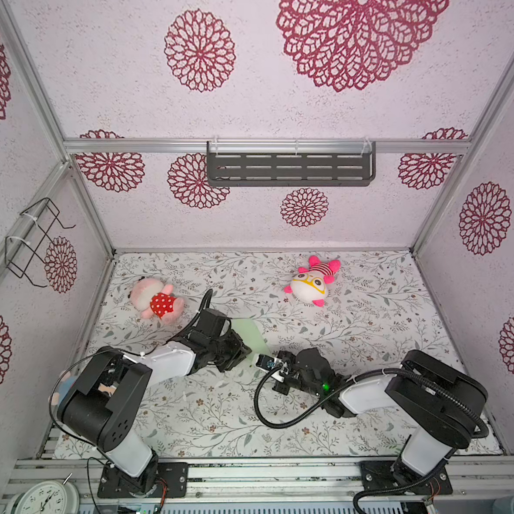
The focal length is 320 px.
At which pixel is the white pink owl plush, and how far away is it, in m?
(310, 285), 1.032 m
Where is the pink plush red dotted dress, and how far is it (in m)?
(152, 298), 1.012 m
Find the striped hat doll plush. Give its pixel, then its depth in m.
(56, 398), 0.818 m
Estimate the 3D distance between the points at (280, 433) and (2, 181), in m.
0.89
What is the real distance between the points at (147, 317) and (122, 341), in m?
0.10
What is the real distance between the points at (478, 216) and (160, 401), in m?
1.06
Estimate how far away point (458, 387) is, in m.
0.49
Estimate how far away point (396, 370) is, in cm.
54.3
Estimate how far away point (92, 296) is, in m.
1.16
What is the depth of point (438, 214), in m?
1.13
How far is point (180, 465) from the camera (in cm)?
77.4
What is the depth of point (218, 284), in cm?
113.7
